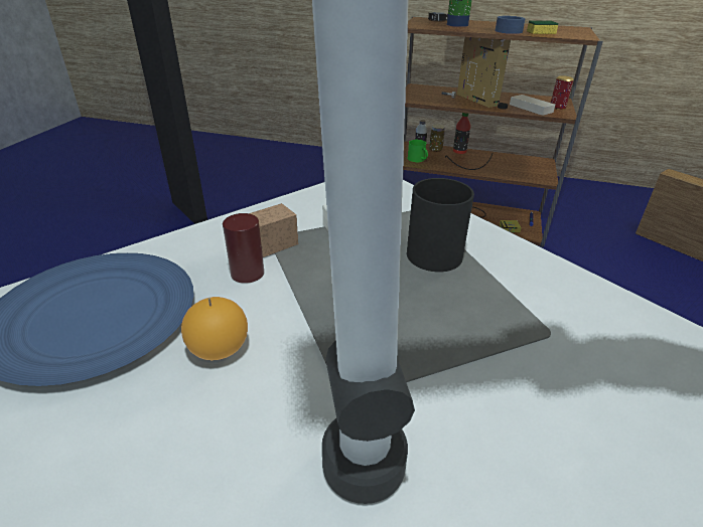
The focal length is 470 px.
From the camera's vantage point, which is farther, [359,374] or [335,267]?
[359,374]

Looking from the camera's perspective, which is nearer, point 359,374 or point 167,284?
point 359,374

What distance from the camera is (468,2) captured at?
72.94 inches

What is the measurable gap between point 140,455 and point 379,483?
0.227 meters

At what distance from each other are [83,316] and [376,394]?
0.441m

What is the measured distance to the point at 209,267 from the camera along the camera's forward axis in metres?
0.697

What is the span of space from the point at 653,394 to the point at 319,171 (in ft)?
8.154

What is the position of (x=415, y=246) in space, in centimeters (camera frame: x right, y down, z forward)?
(9.3, -2.4, 68.6)

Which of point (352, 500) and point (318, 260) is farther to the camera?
point (318, 260)

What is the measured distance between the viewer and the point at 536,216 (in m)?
2.391

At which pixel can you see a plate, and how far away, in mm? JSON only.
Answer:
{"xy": [82, 319], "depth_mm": 596}

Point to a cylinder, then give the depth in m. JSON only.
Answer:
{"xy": [244, 247], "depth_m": 0.632}

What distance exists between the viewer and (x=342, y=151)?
0.245m

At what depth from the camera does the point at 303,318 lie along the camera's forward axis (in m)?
0.608

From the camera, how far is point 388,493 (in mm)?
411

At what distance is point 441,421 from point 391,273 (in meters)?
0.252

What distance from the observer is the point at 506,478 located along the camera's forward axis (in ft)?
1.425

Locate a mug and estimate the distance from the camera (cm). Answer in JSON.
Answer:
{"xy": [439, 223], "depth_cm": 64.3}

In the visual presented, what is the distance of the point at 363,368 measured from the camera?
1.104 feet

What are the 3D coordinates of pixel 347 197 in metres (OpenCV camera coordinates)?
(-0.002, -0.036, 0.260)
